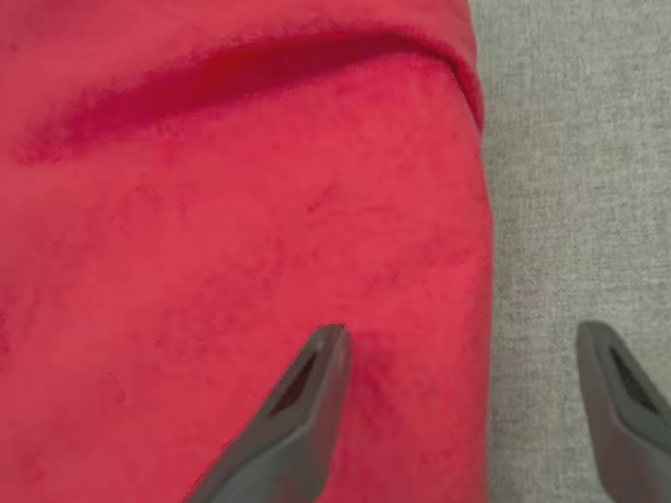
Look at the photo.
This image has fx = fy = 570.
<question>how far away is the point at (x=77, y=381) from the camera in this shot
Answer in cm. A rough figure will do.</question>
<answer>About 13 cm.</answer>
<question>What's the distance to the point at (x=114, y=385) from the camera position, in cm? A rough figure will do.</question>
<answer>About 13 cm.</answer>
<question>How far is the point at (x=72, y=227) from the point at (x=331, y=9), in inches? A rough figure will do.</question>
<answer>About 3 in.</answer>
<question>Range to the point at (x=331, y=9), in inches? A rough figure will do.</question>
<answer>About 5 in.</answer>
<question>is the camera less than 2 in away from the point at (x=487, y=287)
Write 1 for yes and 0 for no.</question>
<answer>0</answer>
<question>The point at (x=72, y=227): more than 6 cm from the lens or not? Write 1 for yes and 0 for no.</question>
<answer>1</answer>
